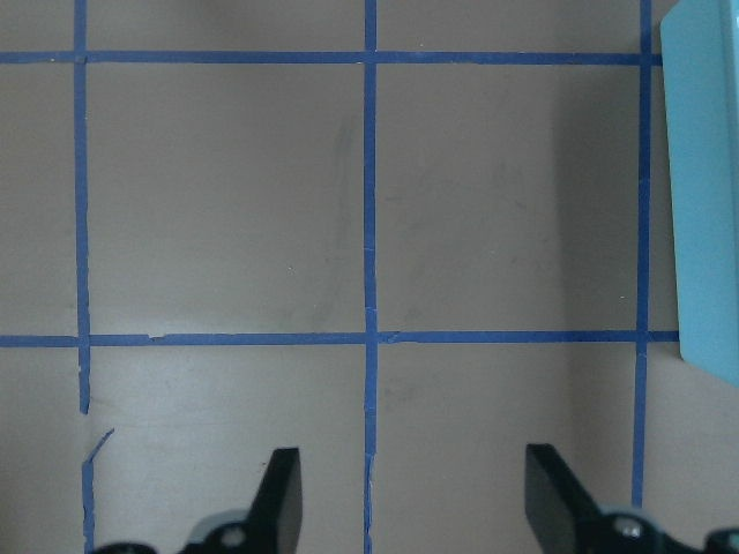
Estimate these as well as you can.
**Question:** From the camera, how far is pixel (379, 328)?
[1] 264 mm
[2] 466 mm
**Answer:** 2

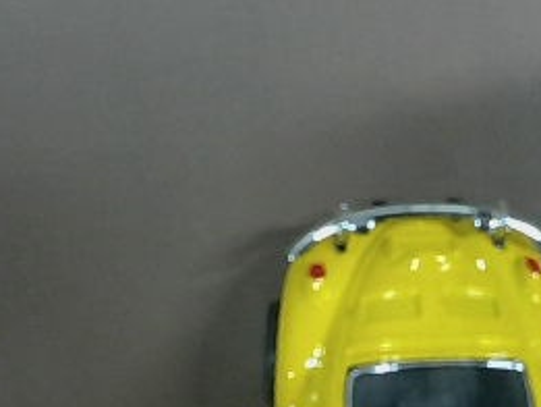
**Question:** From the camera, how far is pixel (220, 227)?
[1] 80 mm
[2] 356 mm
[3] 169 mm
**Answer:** 3

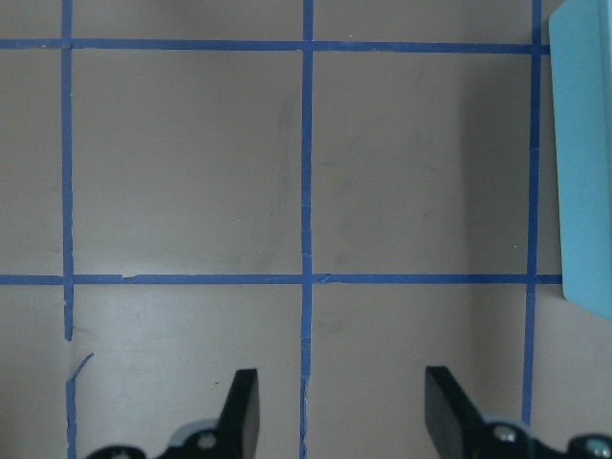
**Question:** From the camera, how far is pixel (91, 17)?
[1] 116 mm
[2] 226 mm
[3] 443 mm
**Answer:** 3

